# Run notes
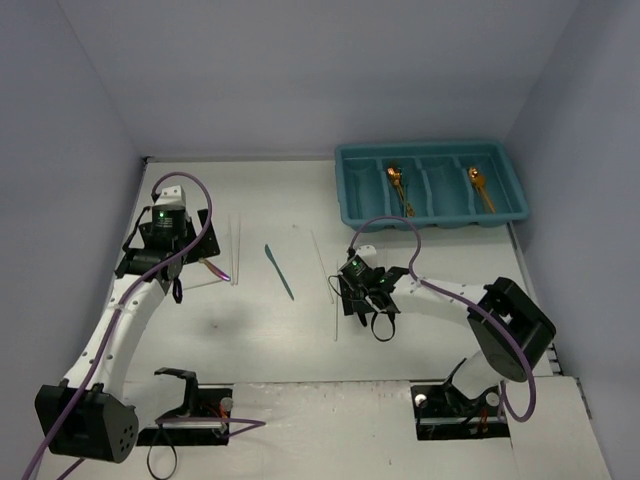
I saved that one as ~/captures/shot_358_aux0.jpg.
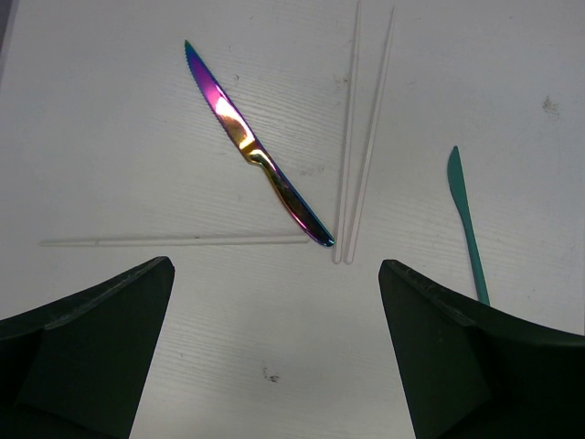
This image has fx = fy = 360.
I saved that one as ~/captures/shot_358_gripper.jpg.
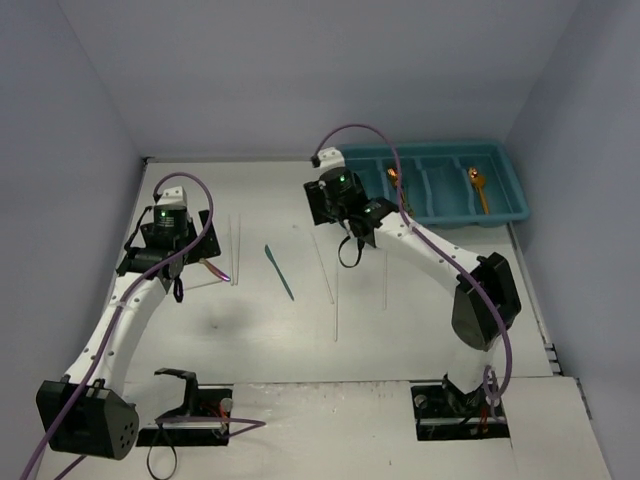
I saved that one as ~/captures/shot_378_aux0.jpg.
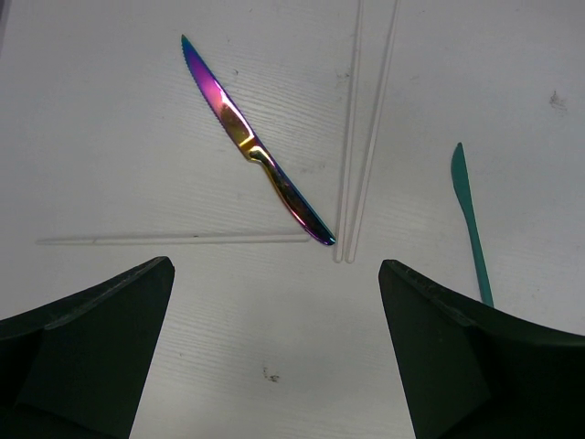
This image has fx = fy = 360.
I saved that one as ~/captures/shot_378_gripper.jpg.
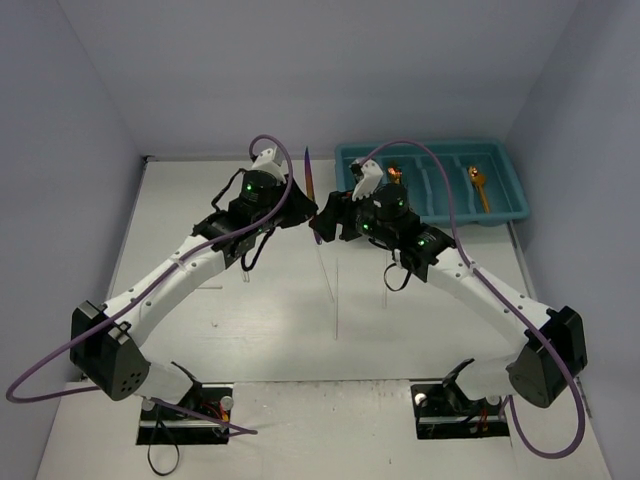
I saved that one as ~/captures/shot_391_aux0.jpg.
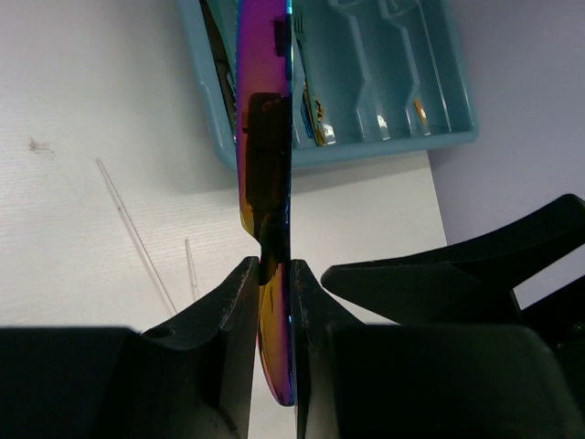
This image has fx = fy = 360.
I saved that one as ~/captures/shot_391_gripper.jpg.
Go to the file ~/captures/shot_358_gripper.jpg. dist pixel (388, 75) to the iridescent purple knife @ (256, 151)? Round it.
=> 14 cm
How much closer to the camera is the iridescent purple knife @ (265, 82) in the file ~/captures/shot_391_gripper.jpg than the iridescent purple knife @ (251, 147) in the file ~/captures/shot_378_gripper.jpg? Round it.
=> 19 cm
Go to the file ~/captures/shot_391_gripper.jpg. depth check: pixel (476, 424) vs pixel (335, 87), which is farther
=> pixel (335, 87)
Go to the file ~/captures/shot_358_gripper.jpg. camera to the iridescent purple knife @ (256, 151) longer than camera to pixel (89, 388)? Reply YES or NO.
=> YES
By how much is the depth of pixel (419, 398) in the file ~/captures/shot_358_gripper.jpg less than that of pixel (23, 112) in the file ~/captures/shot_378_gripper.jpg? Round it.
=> 19 cm
